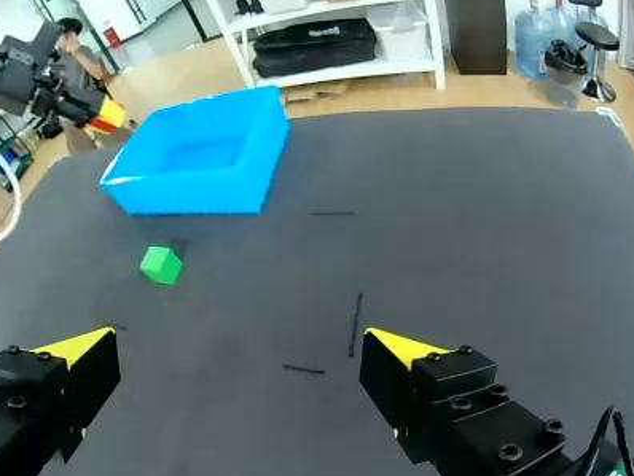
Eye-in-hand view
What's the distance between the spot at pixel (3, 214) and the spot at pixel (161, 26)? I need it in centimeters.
275.4 cm
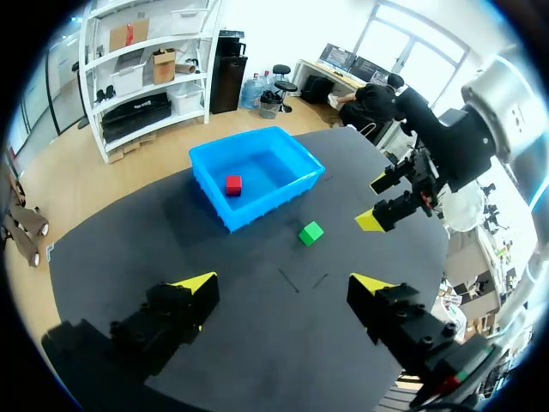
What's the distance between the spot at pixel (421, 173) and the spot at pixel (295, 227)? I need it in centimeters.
25.7 cm
